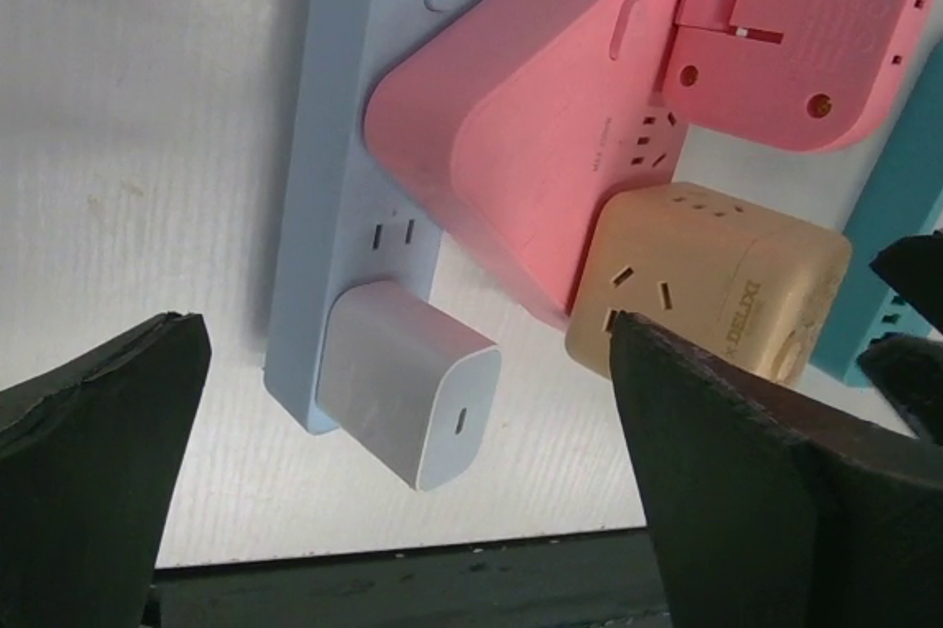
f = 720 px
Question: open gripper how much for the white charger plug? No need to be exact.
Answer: About 5 cm

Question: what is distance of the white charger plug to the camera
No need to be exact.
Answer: About 18 cm

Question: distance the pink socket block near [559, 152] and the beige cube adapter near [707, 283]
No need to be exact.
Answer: About 5 cm

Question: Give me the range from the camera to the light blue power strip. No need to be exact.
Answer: About 18 cm

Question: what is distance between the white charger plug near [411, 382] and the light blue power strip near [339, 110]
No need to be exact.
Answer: About 7 cm

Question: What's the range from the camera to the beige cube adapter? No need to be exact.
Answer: About 19 cm

